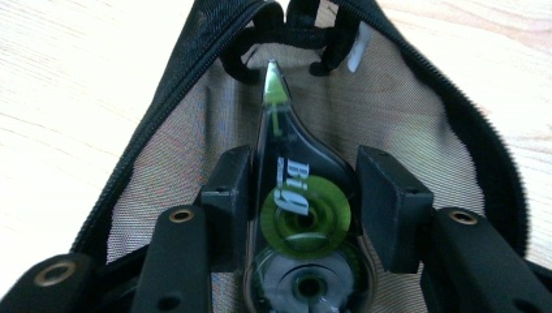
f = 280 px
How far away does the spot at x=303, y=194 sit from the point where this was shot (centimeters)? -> Roughly 8.4cm from the viewpoint.
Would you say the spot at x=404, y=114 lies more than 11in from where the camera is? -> Nope
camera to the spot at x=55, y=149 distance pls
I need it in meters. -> Roughly 0.160m from the viewpoint.
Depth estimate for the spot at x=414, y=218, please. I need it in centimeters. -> 7.1cm.
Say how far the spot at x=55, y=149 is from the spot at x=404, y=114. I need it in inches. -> Straight line: 7.7in.
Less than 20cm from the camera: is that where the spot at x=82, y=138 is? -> Yep
